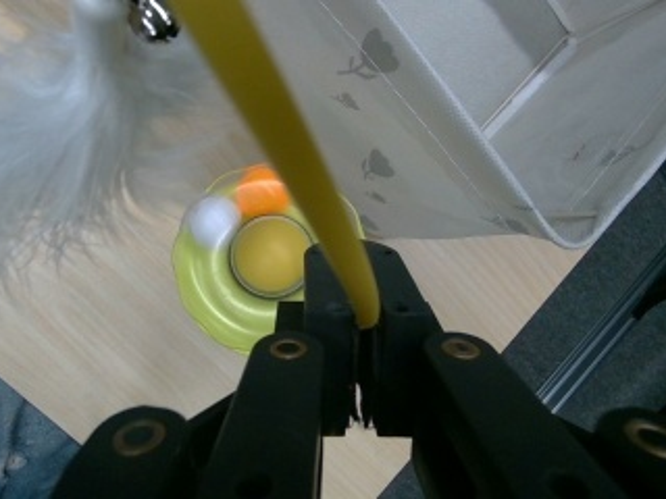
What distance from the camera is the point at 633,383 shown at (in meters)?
1.282

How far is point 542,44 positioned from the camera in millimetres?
418

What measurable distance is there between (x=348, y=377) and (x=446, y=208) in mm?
175

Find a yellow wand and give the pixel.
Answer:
[284, 115]

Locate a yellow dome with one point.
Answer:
[271, 254]

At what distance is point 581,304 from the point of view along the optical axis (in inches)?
48.55

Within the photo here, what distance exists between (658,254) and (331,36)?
1.422m

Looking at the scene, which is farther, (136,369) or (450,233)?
(136,369)

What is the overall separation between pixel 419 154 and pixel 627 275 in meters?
1.298

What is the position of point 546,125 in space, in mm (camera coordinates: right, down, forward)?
(152, -89, 332)

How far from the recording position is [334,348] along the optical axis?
0.083 m

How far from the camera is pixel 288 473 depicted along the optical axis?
49 millimetres

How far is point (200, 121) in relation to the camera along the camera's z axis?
341mm

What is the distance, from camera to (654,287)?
1.268 meters

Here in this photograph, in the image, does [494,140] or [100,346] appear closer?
[100,346]

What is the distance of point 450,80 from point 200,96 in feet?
0.693

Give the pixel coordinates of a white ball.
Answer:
[213,221]

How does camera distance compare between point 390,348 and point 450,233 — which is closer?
point 390,348

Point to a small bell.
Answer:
[146, 17]

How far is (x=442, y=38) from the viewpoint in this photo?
0.391m

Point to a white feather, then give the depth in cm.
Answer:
(1,156), 30.3 cm

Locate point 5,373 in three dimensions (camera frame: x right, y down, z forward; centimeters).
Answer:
(-23.3, 8.8, 30.7)

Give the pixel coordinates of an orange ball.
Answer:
[263, 192]
